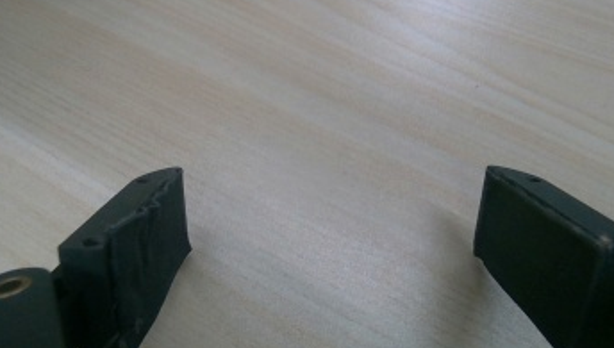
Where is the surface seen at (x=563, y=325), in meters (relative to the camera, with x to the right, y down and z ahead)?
(0.044, 0.026, 0.068)

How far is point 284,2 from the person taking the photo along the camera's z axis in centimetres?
14.9

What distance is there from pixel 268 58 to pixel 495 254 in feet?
0.311

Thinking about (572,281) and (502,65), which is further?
(502,65)

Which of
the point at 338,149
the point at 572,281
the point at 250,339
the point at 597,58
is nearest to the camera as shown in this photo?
the point at 572,281

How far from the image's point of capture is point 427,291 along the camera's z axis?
10.3 cm

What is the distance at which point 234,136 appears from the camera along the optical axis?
122 millimetres

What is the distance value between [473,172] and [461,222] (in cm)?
1.7

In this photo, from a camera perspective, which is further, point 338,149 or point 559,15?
point 559,15

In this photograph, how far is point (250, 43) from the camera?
0.139m

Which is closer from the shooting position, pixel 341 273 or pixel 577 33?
pixel 341 273

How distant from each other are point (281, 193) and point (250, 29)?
6.7 cm

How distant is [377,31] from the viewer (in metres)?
0.144

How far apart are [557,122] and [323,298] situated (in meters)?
0.096

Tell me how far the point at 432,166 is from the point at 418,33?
0.056 meters

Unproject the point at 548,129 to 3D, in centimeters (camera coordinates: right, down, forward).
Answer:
(7.8, -1.5, 12.7)

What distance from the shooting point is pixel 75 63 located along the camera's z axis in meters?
0.132

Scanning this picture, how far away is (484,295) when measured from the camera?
4.08 inches

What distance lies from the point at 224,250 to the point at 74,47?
3.75 inches

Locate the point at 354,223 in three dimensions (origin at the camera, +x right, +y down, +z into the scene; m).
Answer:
(0.013, 0.014, 0.111)

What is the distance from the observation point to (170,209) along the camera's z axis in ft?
0.260

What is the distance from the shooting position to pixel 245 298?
101mm

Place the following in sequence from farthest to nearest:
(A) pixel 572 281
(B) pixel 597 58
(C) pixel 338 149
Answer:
(B) pixel 597 58 > (C) pixel 338 149 > (A) pixel 572 281
